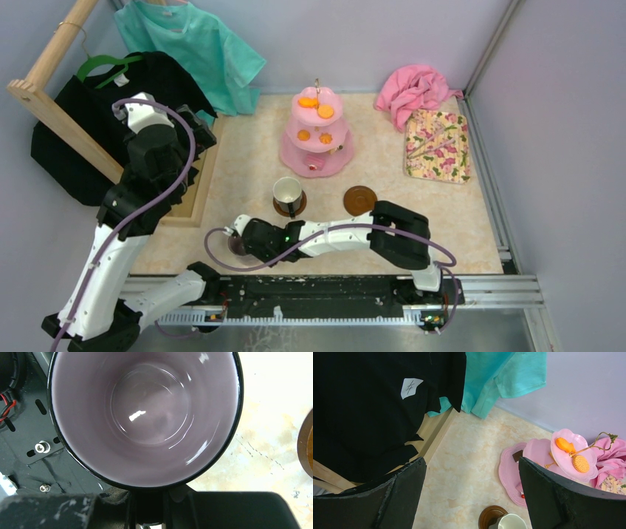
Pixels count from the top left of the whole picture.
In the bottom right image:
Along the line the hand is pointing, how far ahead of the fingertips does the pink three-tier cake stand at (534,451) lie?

about 23.5 cm

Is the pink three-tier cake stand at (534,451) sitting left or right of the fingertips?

right

